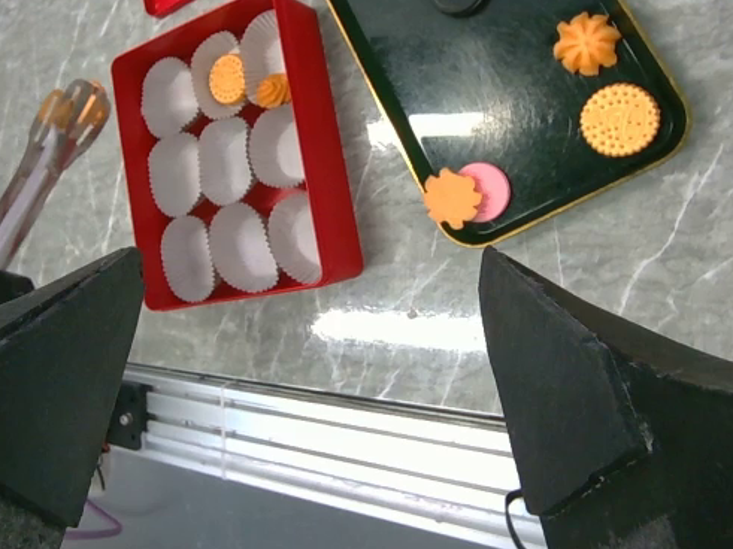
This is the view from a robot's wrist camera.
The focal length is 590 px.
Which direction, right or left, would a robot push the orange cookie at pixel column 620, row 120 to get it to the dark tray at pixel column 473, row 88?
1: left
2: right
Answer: 1
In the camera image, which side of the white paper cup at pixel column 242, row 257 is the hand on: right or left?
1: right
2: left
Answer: 1
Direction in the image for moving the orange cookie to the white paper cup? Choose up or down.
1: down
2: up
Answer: 1
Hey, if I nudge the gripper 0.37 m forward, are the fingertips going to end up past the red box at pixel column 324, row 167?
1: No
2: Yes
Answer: 2
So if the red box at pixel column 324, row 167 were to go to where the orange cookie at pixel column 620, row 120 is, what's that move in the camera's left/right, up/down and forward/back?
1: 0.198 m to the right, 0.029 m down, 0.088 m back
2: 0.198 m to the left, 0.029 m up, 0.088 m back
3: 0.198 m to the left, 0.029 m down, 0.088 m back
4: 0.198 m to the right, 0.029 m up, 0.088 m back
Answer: 4
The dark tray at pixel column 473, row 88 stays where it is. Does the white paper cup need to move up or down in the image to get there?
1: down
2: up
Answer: 2
